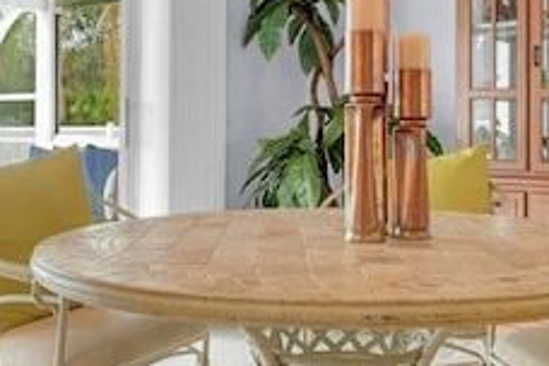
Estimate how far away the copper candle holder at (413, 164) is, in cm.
155.5
